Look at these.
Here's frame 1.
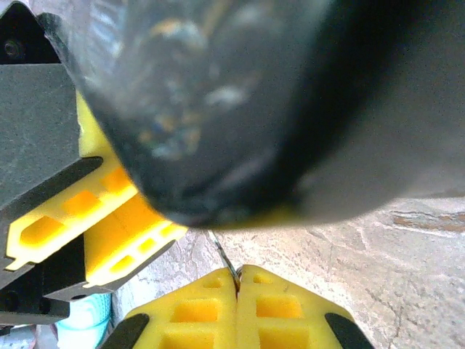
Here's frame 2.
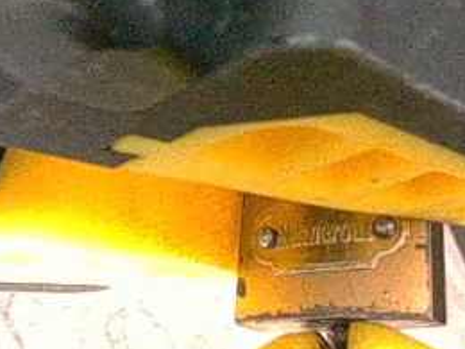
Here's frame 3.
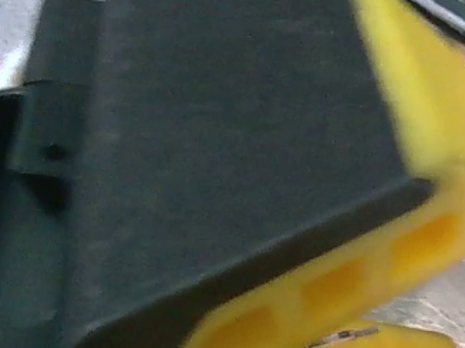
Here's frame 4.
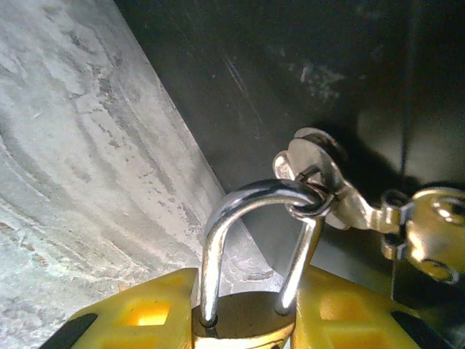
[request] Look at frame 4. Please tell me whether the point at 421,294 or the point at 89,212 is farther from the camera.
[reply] The point at 89,212
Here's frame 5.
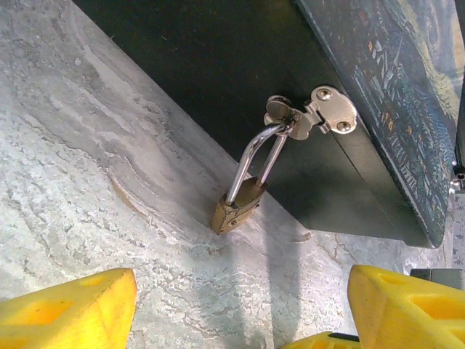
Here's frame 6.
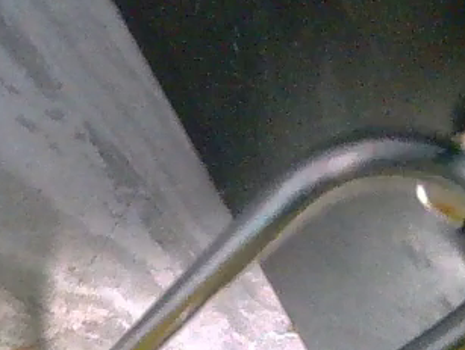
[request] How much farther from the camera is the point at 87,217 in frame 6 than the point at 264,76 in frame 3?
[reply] 2.5 cm
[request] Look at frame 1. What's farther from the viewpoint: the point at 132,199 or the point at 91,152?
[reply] The point at 132,199
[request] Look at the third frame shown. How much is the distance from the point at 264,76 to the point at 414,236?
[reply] About 2.4 cm
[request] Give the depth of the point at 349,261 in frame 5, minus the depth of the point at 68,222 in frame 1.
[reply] 18.5 cm
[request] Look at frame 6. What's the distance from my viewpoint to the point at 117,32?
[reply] About 8.3 cm
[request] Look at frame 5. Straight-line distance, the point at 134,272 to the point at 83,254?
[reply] About 2.4 cm
